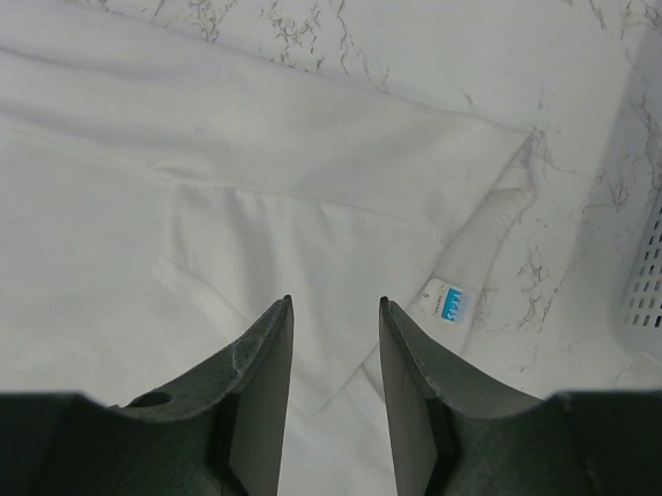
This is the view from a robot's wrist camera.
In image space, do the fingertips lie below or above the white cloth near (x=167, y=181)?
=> The fingertips appear below the white cloth near (x=167, y=181) in the picture.
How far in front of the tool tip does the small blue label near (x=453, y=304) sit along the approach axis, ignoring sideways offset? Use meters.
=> Looks like 0.085 meters.
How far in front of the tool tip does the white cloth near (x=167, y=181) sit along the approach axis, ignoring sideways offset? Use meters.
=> Looks like 0.150 meters.
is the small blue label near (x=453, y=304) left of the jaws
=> no
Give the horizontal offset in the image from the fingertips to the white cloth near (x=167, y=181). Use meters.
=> Should be 0.112 meters to the left.
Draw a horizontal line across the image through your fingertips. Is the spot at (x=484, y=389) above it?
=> No.
